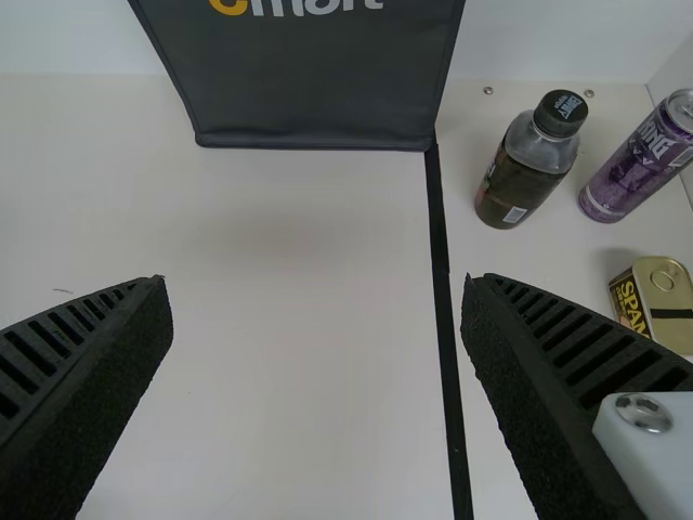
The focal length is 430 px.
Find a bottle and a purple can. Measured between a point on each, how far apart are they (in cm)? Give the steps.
Bottle: at (527, 163), depth ≈ 39.1 cm
Purple can: at (645, 158), depth ≈ 40.8 cm
Difference across the image ≈ 12.3 cm
Depth difference = 40.8 - 39.1 = 1.7 cm
Total distance = √(difference across the image² + depth difference²) = √(12.3² + 1.7²) = 12.4 cm
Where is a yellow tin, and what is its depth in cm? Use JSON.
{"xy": [654, 299], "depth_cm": 41.4}
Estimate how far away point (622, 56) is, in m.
0.57
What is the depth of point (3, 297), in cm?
45.4
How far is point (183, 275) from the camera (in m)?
0.47
